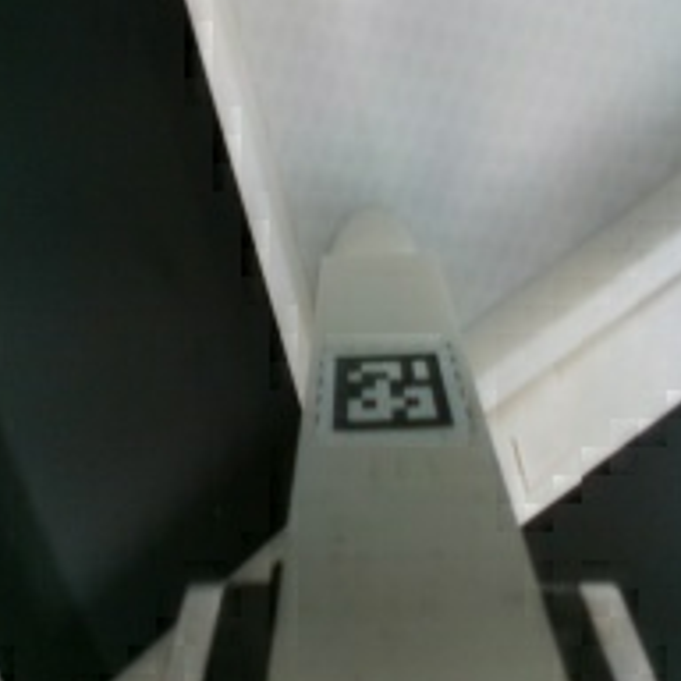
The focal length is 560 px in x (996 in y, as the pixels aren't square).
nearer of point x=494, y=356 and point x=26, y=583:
Point x=494, y=356
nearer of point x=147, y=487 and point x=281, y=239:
Point x=281, y=239
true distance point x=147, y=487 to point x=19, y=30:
4 inches
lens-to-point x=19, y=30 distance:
7 inches
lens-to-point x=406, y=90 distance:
7 inches
